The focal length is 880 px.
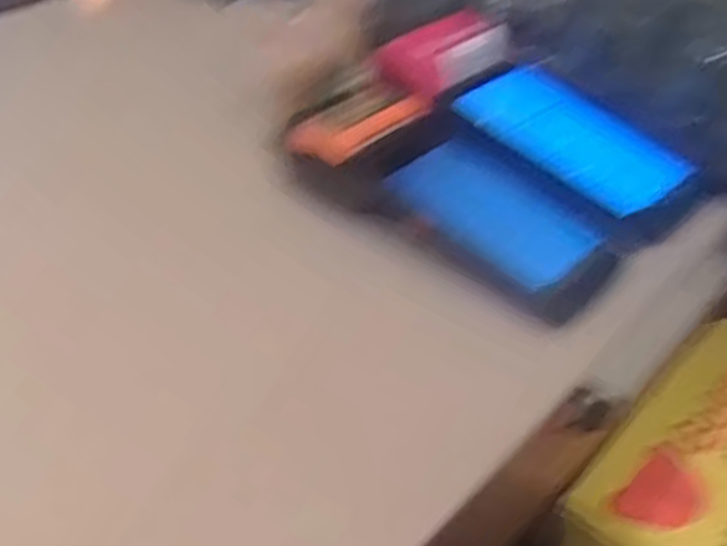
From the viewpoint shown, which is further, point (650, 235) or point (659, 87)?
point (659, 87)

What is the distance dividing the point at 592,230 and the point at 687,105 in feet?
0.756

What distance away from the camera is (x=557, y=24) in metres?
0.677

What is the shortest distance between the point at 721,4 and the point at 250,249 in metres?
0.371

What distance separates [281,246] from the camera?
0.615 metres

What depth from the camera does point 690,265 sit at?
54.2cm

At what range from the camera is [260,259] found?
62.6 centimetres

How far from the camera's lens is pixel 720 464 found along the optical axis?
59.3 cm

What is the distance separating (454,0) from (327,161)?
1.150 feet

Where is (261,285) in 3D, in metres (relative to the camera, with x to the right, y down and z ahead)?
(-0.073, 0.009, 0.636)

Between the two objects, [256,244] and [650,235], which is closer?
[650,235]

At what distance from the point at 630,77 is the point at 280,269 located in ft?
1.029

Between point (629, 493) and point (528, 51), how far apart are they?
373 millimetres

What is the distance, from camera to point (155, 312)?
65.7 centimetres

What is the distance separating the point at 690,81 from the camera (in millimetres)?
664

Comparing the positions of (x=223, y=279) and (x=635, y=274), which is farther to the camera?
(x=223, y=279)

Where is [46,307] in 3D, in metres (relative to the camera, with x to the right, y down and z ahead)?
(-0.238, 0.027, 0.663)

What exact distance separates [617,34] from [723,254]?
0.619 ft

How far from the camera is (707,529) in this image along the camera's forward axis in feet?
1.798

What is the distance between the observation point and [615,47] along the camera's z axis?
2.179 feet

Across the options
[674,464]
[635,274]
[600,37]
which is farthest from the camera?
[600,37]

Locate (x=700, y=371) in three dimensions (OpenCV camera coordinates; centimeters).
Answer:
(24.7, 7.2, 64.0)

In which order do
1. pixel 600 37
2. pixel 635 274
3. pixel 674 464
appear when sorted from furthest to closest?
pixel 600 37, pixel 674 464, pixel 635 274
